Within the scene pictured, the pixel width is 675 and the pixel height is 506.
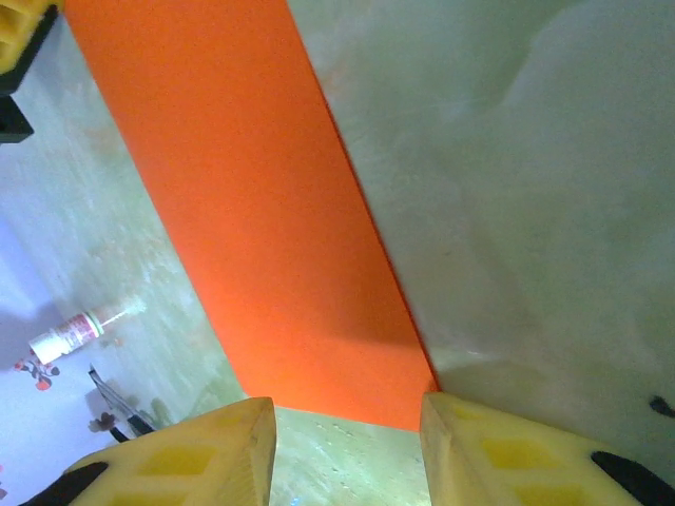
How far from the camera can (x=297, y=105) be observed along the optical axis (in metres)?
0.082

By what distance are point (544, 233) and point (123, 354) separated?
1.254 feet

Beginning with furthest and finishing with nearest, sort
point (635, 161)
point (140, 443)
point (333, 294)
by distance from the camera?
point (333, 294)
point (140, 443)
point (635, 161)

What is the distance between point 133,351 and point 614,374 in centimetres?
33.6

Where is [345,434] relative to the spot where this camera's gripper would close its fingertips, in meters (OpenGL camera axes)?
(0.000, -0.023, -0.041)

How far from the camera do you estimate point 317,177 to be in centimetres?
8.8

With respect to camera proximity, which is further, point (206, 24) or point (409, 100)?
point (206, 24)

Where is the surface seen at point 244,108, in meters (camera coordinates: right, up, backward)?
(-0.022, 0.033, -0.094)

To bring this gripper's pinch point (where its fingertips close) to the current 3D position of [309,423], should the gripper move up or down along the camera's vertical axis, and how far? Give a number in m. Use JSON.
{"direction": "down", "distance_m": 0.026}

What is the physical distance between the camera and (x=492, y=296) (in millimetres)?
71

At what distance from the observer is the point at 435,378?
0.300 ft

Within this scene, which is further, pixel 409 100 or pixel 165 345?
pixel 165 345

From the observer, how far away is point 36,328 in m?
0.626

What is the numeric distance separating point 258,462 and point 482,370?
47 mm

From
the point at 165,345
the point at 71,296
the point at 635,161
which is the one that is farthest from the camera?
the point at 71,296

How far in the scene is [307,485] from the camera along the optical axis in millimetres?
184

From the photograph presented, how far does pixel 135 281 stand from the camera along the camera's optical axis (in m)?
0.225

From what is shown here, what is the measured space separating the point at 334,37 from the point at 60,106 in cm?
16.9

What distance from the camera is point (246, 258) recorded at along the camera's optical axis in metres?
0.126

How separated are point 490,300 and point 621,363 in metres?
0.021

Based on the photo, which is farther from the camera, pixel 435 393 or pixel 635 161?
pixel 435 393

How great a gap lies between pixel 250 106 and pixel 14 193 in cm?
40.0

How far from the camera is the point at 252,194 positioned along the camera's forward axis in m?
0.107

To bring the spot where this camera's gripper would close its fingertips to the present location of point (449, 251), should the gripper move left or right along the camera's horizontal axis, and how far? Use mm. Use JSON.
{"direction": "right", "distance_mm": 18}

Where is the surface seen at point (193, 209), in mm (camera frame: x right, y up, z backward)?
(-48, 15, -135)

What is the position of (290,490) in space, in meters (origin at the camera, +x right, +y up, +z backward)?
(-0.025, -0.118, -0.203)

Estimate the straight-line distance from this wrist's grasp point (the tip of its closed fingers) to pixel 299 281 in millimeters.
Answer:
36
